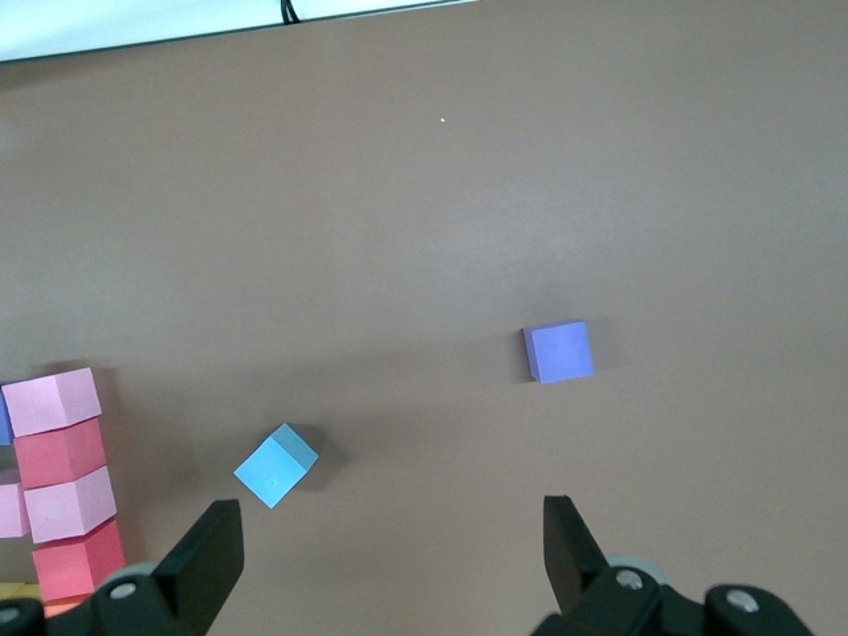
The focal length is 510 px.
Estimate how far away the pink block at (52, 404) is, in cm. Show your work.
Actual span ≈ 6.0 cm
Edges: (46, 376), (57, 428)
Span in pixels = √((57 - 46)² + (428 - 376)²) = 53 px
Depth = focal length × actual span / span in pixels = 510 × 6.0 / 53 = 57.7 cm
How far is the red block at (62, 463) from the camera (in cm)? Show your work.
Actual span ≈ 6.0 cm
Edges: (54, 430), (67, 482)
Span in pixels = √((67 - 54)² + (482 - 430)²) = 54 px
Depth = focal length × actual span / span in pixels = 510 × 6.0 / 54 = 56.7 cm
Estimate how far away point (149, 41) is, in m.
0.606
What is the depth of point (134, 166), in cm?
61.4
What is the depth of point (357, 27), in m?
0.599
